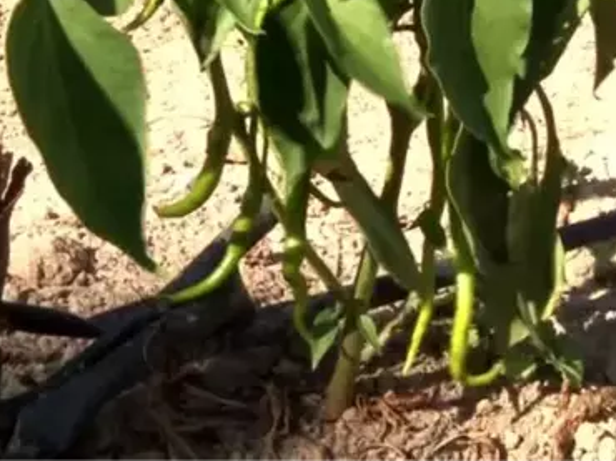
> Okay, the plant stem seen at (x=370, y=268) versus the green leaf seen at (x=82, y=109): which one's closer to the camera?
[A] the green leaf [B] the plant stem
A
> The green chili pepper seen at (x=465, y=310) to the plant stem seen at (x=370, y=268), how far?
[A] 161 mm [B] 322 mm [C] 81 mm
C
